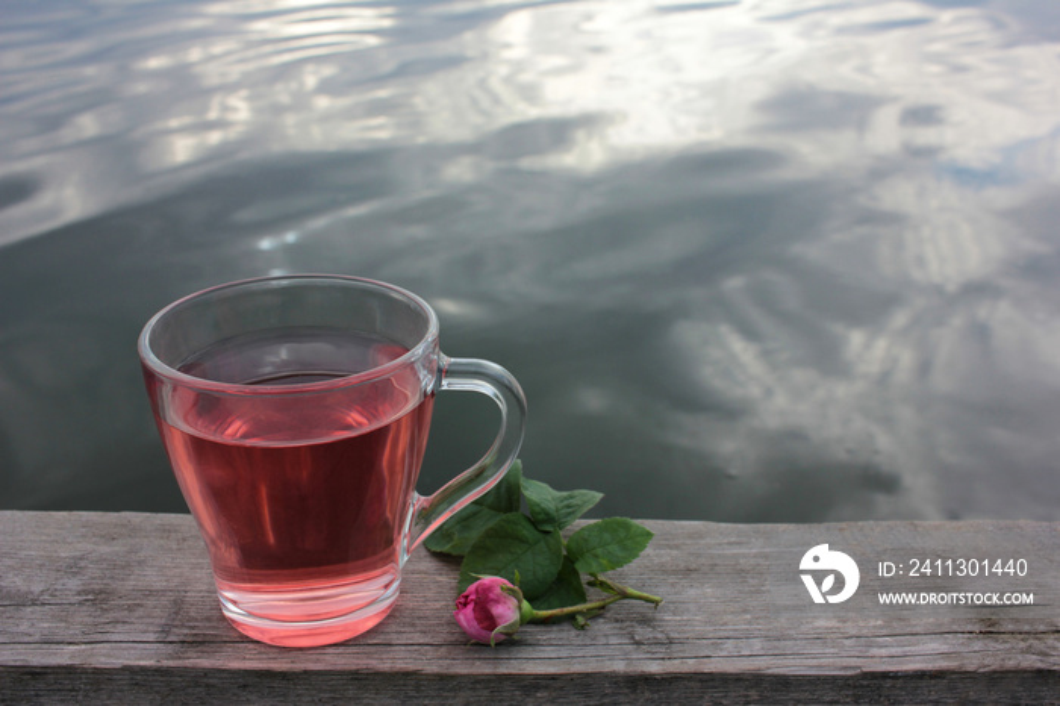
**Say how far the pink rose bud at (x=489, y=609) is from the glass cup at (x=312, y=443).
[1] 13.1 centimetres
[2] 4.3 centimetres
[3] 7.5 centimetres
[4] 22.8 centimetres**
3

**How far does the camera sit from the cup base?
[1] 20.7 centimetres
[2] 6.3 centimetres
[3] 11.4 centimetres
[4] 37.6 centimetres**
4

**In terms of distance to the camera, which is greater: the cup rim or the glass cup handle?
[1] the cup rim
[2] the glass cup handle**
2

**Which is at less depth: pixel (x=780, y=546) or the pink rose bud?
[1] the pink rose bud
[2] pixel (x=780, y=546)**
1

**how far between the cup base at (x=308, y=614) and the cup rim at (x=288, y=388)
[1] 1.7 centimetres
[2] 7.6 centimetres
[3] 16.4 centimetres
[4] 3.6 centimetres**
2

